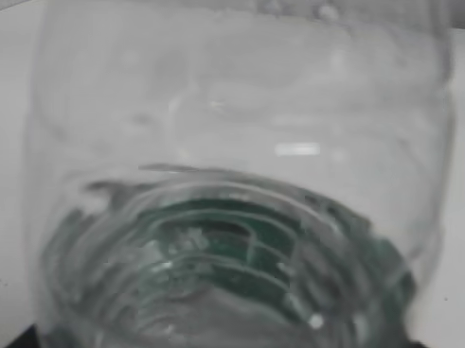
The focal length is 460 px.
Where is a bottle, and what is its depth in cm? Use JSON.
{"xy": [240, 128], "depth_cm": 31.8}
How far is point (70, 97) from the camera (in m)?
0.343
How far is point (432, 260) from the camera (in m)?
0.220
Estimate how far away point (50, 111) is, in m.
0.327
